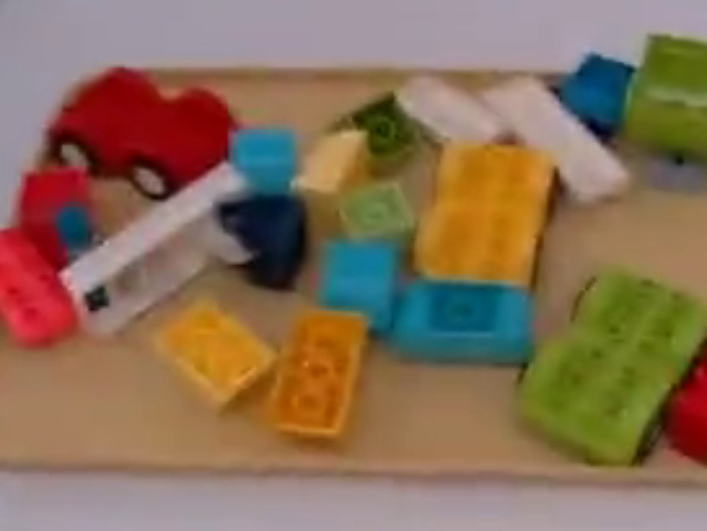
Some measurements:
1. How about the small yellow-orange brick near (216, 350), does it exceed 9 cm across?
no
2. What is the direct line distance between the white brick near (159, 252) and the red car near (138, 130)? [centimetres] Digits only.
9.0
